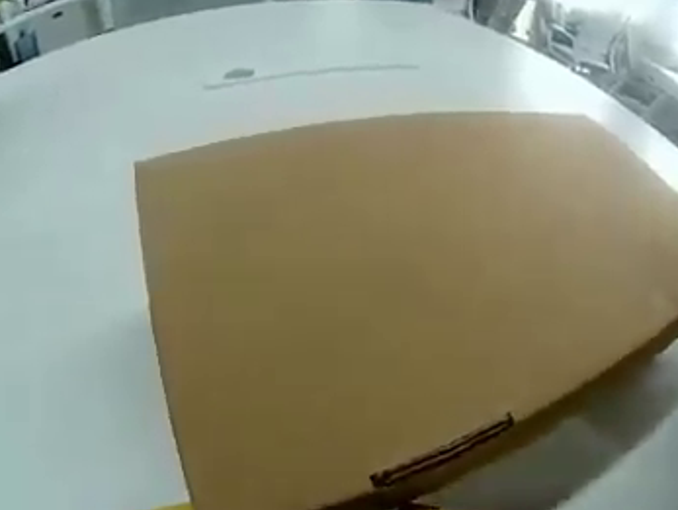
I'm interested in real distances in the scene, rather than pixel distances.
What is the Euclidean distance between the point at column 233, row 256 and the point at column 163, row 184? 5 centimetres
How far back is the point at column 368, row 86 relative to the point at column 14, row 444, as seen by the camera? 32 centimetres
Looking at this photo, would you say the point at column 163, row 184 is nearer to the camera than the point at column 14, row 129? yes
Looking at this photo, what's the depth of the point at column 206, row 335? 11 centimetres
